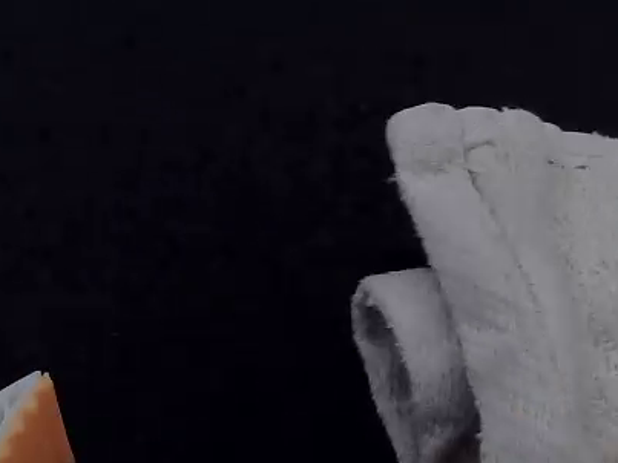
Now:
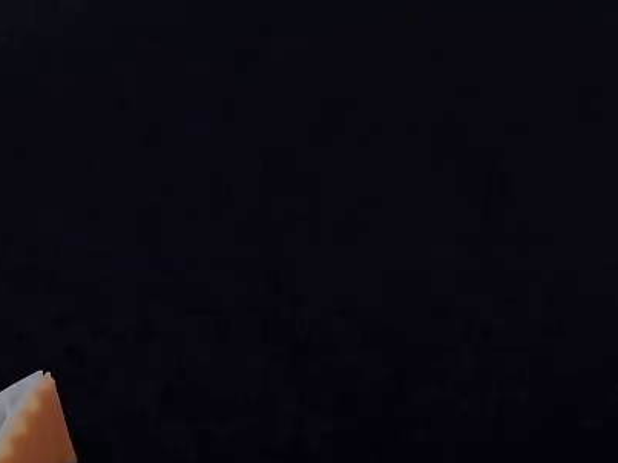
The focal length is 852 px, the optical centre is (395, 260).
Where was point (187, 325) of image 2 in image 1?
[138, 77]
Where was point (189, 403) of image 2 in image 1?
[136, 156]
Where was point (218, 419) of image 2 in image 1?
[168, 171]
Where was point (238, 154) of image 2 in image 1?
out of view
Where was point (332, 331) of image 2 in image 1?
[299, 80]
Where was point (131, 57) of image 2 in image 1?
out of view
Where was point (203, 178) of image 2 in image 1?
out of view
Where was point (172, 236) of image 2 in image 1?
out of view
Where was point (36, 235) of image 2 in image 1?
out of view
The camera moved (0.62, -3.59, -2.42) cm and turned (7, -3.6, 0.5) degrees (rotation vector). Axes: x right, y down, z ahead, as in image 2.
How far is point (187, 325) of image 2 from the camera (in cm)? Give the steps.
Same point in image 1: (138, 77)
Lens distortion: too large to triangulate
Depth ≈ 21.6 cm
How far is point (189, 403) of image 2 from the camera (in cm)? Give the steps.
Same point in image 1: (136, 156)
Lens distortion: too large to triangulate
Depth ≈ 20.4 cm
